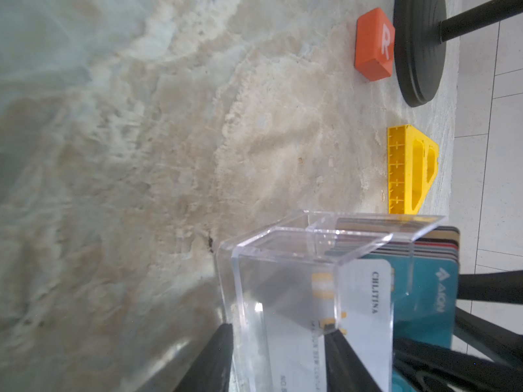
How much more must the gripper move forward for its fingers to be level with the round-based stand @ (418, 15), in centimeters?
20.3 cm
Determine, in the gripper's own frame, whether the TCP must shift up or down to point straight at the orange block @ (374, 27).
up
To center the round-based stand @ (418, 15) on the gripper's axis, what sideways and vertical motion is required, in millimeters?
right 141 mm, up 148 mm
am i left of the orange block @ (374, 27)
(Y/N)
Y
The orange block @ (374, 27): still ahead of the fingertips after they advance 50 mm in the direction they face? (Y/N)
Y
